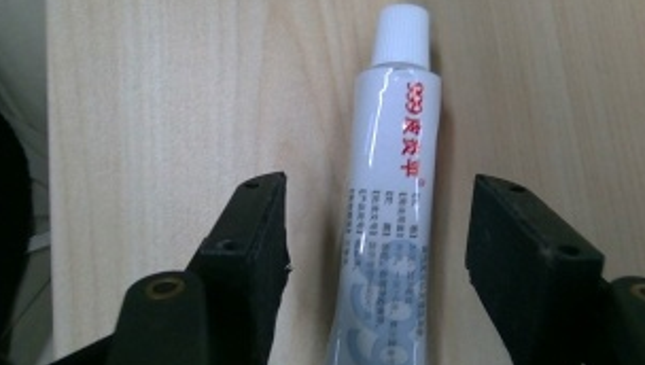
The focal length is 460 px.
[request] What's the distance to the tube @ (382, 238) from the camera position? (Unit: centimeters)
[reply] 10.6
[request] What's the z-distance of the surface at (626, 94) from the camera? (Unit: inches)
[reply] 4.9
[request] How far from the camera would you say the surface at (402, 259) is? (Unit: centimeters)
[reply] 10.6
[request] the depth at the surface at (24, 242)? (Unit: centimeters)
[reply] 21.7
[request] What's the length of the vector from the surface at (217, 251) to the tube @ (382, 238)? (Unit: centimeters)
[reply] 4.8
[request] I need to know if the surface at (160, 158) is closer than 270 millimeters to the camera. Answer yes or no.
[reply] Yes
